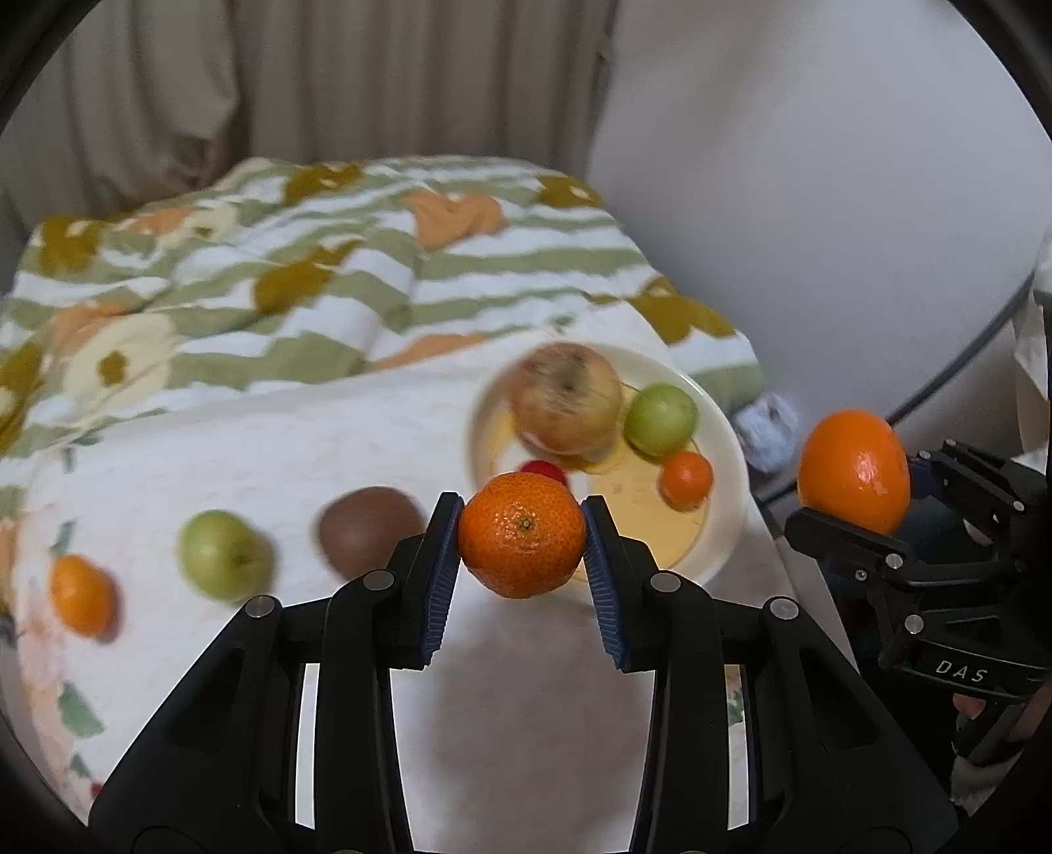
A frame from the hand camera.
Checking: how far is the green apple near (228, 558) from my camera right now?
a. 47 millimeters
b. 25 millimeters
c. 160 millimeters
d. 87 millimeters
c
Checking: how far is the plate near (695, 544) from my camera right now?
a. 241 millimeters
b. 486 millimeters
a
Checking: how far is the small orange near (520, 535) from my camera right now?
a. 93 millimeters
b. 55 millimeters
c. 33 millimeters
a
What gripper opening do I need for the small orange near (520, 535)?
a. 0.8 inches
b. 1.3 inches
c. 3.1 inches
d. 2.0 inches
b
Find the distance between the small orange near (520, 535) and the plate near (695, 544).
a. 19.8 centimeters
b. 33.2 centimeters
a
